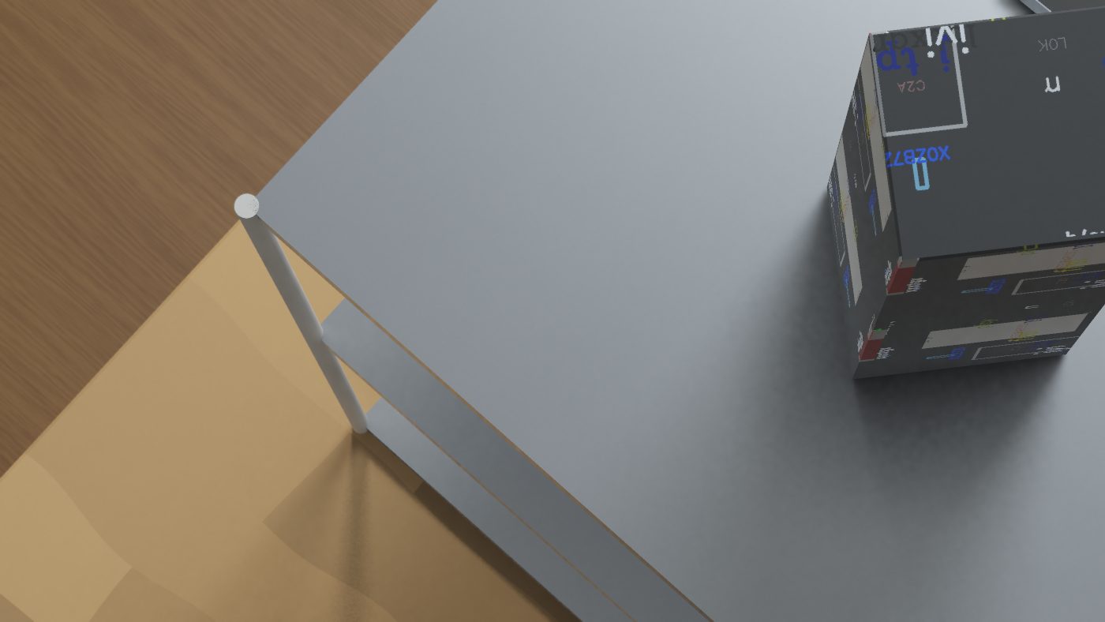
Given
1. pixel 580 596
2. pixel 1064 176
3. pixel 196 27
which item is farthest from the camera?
pixel 196 27

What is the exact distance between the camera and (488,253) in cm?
111.3

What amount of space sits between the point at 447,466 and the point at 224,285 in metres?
0.143

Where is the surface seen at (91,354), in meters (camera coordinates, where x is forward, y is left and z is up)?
(2.453, 0.339, -0.032)

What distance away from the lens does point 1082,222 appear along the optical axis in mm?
910

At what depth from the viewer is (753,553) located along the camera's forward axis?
1093mm

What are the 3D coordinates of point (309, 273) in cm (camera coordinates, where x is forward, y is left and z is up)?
(161.9, 11.8, 1.8)

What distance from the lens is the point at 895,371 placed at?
109.6 centimetres

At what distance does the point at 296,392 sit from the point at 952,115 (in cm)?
73.6

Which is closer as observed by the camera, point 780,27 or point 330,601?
point 780,27

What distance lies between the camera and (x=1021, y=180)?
0.913 meters

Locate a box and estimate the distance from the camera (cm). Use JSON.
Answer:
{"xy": [972, 192], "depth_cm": 91.2}

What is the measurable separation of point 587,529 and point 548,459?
24.2 cm

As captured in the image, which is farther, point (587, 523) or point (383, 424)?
point (383, 424)

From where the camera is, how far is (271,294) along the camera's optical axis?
63.69 inches

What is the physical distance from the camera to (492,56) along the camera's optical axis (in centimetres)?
112.5

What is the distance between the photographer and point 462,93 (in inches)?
44.22

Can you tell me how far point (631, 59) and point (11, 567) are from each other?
589 millimetres
